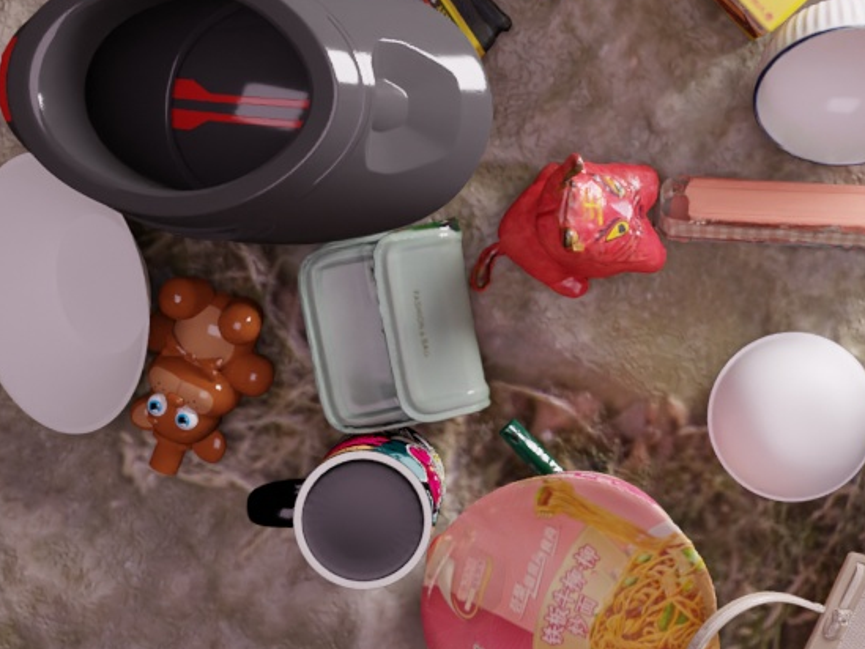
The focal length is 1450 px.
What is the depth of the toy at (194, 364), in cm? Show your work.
Opposite edges: (205, 280), (162, 475)
Physical span ≈ 12.6 cm
Span in pixels = sqrt((205 - 162)^2 + (475 - 280)^2) = 200 px
Distance = focal length * physical span / span in pixels = 1450 * 12.6 / 200 = 91.3 cm
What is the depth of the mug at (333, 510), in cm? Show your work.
Opposite edges: (246, 506), (440, 506)
Physical span ≈ 11.9 cm
Span in pixels = 440 - 246 = 194 px
Distance = focal length * physical span / span in pixels = 1450 * 11.9 / 194 = 88.9 cm
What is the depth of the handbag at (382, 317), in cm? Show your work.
Opposite edges: (378, 234), (414, 424)
Physical span ≈ 12.1 cm
Span in pixels = sqrt((414 - 378)^2 + (424 - 234)^2) = 193 px
Distance = focal length * physical span / span in pixels = 1450 * 12.1 / 193 = 90.9 cm
